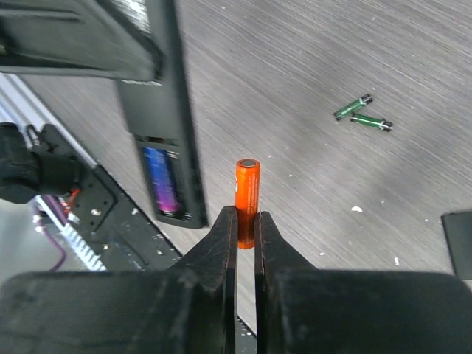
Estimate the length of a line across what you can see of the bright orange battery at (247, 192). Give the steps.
Real size ≈ 3.8 cm
Edges: (246, 249), (248, 159)
Size in the image = √((248 − 246)² + (249 − 159)²) = 90 px
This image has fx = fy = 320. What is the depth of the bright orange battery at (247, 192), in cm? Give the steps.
Distance from the camera = focal length × real size ÷ size in the image = 320 × 3.8 ÷ 90 = 13.5 cm
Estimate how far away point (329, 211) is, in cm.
35.5
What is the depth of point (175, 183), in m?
0.172
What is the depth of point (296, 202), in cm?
37.0
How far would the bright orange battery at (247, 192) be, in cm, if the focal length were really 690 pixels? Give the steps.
Distance from the camera = focal length × real size ÷ size in the image = 690 × 3.8 ÷ 90 = 29.1 cm
